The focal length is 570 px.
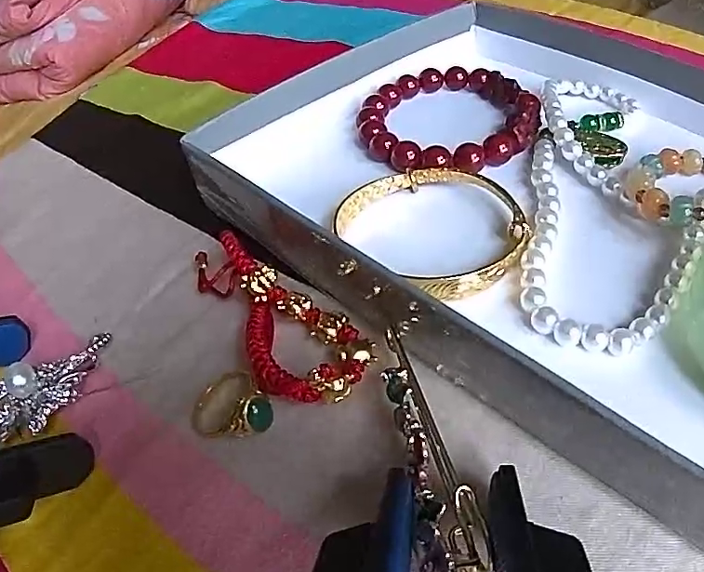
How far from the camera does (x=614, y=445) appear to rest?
0.336ft

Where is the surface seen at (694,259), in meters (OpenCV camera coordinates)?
(0.099, -0.010, 0.147)

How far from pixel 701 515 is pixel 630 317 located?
2.71 inches

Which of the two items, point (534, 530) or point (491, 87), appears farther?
point (491, 87)

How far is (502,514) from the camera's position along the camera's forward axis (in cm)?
9.3

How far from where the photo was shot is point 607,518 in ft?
0.368

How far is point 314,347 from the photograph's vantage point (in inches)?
6.43

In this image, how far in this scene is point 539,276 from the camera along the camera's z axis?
0.156m

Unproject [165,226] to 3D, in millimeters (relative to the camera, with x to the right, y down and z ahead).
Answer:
(-76, -25, 224)

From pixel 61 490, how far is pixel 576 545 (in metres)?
0.135

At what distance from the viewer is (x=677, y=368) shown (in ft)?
0.434

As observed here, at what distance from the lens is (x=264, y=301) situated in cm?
17.2

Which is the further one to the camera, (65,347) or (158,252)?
(158,252)

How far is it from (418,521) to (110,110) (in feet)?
1.062

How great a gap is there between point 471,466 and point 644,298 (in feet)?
0.241

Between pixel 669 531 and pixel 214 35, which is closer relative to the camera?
pixel 669 531

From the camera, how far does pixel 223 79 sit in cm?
32.4

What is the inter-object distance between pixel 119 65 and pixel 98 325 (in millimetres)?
909

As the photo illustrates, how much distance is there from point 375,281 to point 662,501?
3.33 inches

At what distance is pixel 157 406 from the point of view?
0.160 metres

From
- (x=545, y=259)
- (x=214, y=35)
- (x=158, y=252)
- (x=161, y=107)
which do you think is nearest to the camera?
(x=545, y=259)

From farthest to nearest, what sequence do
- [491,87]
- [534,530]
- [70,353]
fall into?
1. [491,87]
2. [70,353]
3. [534,530]

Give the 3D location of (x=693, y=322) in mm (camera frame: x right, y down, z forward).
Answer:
(88, 8, 130)
